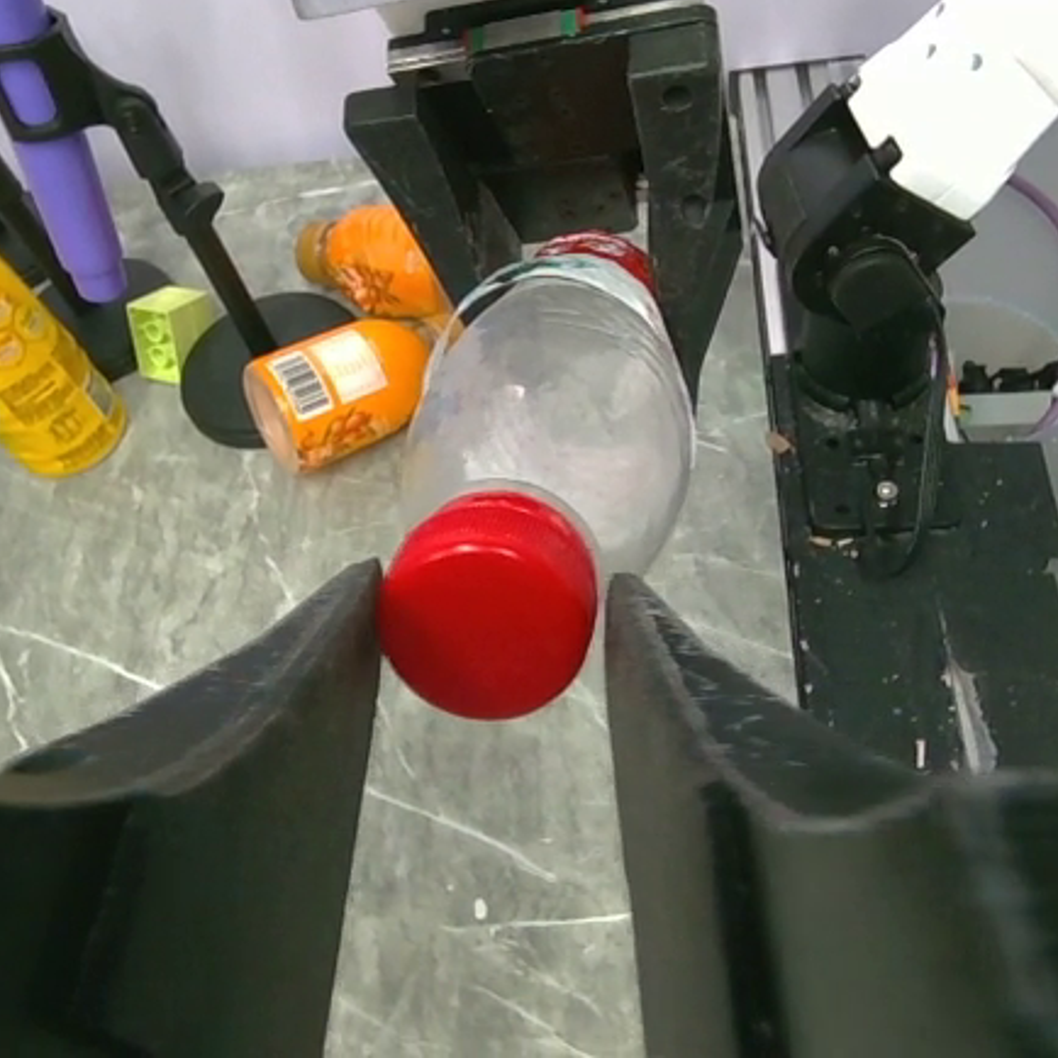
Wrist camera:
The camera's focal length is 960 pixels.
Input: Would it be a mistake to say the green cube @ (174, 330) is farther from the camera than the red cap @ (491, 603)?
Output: no
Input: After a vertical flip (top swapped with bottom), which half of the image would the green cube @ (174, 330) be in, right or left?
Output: left
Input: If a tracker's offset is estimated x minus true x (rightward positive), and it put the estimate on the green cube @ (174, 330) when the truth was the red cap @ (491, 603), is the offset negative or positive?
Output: negative
